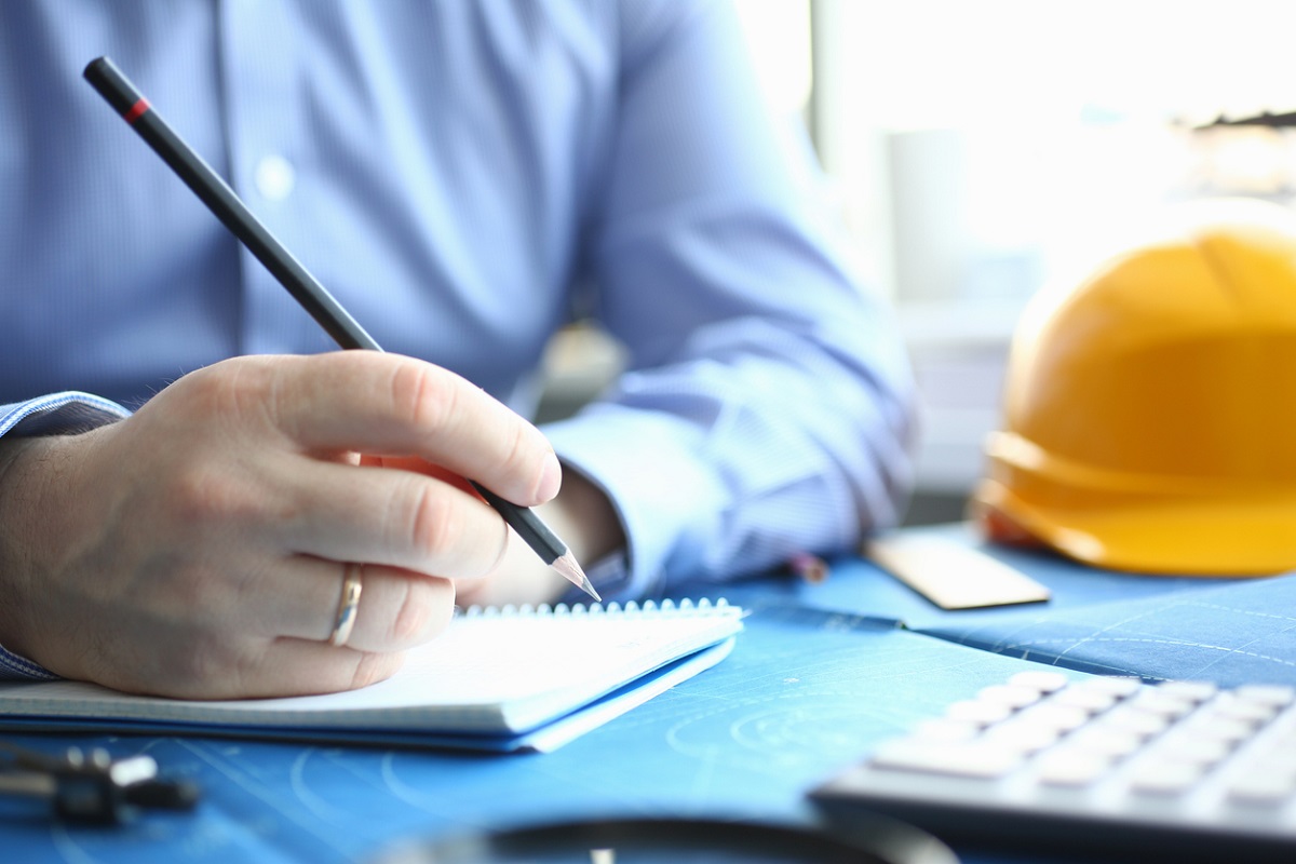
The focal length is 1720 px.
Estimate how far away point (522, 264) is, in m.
0.687
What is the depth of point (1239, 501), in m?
0.587
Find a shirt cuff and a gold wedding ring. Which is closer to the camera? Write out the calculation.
Shirt cuff: pixel (644, 488), depth ≈ 54.5 cm
Gold wedding ring: pixel (346, 606), depth ≈ 40.3 cm
Comparison: 40.3 < 54.5
Closer: gold wedding ring
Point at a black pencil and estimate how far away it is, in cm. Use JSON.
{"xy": [294, 274], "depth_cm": 43.9}
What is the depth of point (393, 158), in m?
0.644
